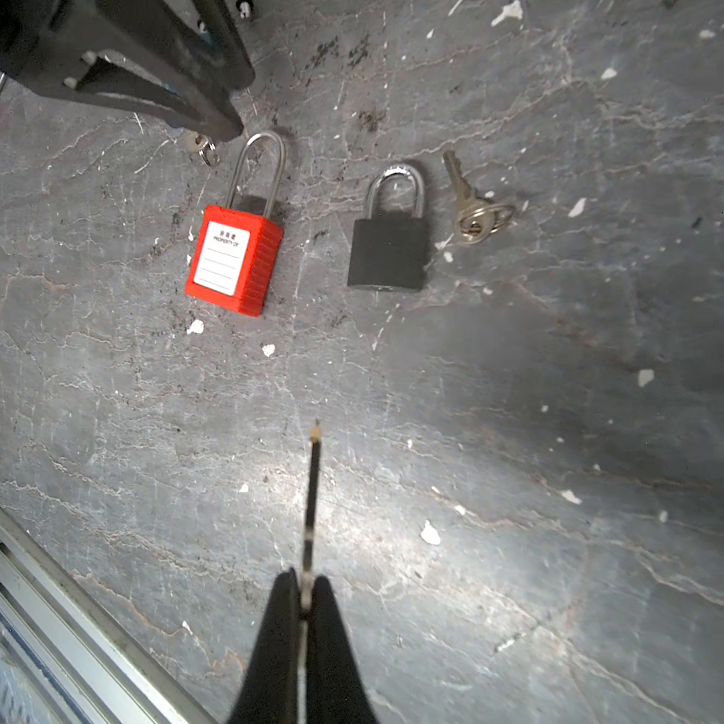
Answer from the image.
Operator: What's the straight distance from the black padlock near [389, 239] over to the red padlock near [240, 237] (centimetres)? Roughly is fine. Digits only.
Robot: 7
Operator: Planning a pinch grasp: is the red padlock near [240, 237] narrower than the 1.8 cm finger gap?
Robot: No
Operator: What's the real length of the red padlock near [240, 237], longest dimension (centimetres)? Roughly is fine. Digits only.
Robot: 9
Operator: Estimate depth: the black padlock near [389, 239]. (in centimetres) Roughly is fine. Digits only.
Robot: 17
